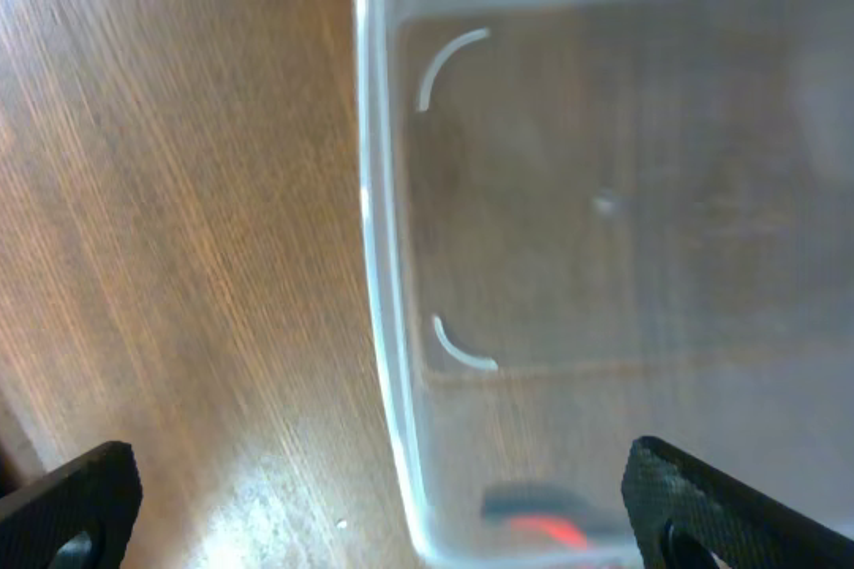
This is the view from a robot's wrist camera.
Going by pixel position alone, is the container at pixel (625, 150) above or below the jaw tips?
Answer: The container at pixel (625, 150) appears above the jaw tips in the 2D image.
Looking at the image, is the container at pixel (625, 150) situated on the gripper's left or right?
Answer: Confirmed: right.
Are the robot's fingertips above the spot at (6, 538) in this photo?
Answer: Yes.
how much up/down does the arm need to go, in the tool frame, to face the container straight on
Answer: Roughly 0.029 m up.
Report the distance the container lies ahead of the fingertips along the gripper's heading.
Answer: 0.147 m from the fingertips.
